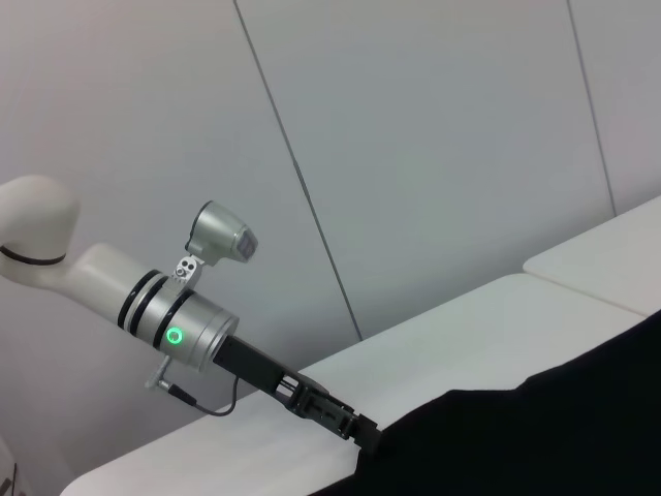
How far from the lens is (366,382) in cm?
66.3

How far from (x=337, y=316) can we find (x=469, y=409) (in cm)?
29.9

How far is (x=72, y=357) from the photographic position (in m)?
0.74

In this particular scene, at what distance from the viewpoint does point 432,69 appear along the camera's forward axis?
76.0 centimetres

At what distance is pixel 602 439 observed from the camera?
457mm

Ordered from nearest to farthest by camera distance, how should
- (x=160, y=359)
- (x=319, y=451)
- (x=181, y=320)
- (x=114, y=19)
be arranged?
(x=181, y=320), (x=319, y=451), (x=114, y=19), (x=160, y=359)

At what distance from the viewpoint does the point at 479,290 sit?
77.7 cm

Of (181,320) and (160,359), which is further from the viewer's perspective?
(160,359)

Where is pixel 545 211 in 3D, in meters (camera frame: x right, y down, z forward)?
(0.281, -0.053, 0.845)

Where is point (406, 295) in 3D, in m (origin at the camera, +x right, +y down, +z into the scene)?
(0.093, 0.059, 0.834)

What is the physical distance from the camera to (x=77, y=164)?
69.8cm

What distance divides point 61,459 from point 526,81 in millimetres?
739

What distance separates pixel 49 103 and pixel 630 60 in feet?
2.31

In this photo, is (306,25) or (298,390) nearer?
(298,390)

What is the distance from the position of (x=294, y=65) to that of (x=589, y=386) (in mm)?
461

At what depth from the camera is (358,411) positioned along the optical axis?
0.62 meters

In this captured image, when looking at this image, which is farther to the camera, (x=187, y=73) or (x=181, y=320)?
(x=187, y=73)

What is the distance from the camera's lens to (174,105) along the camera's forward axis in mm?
705

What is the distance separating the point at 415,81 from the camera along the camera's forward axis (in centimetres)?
75.9

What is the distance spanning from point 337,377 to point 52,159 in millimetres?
394

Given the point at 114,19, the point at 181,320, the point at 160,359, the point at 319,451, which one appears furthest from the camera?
the point at 160,359

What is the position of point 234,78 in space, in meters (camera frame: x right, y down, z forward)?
(-0.115, -0.195, 0.712)

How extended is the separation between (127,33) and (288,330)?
39.4 centimetres
